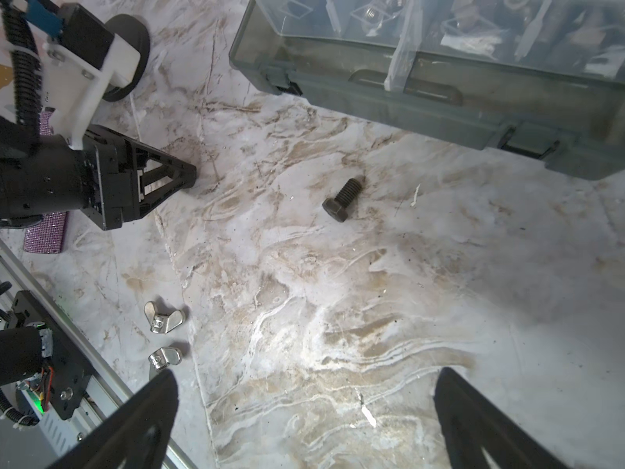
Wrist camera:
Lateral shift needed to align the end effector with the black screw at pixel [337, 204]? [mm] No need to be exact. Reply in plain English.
The lateral shift required before the jaws line up with the black screw at pixel [337, 204] is 23 millimeters right.
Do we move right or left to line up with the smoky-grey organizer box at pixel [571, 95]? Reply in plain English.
In this image, the smoky-grey organizer box sits on the gripper's right.
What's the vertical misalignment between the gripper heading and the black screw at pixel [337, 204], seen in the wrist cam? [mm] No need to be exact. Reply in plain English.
The TCP, moving up or down in the tool frame to center on the black screw at pixel [337, 204], needs to go 12 millimeters up.
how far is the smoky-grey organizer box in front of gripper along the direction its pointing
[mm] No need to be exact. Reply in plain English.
In the pointing direction, the distance still to close between the jaws and the smoky-grey organizer box is 140 millimeters.
